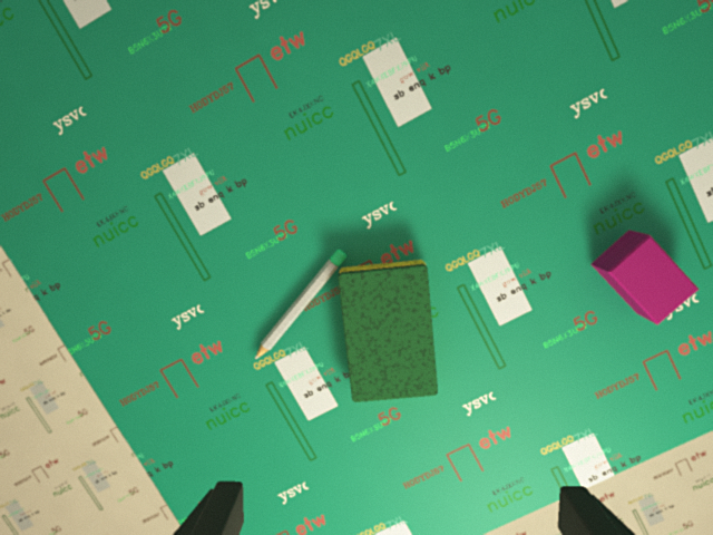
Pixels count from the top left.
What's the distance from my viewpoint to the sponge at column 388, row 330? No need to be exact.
About 39 cm
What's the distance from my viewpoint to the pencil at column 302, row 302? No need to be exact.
About 41 cm
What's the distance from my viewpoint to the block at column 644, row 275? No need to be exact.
About 37 cm
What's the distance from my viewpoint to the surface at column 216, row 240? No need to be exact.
About 41 cm
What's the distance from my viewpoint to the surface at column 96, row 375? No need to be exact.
About 43 cm
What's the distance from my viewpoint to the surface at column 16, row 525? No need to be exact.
About 116 cm
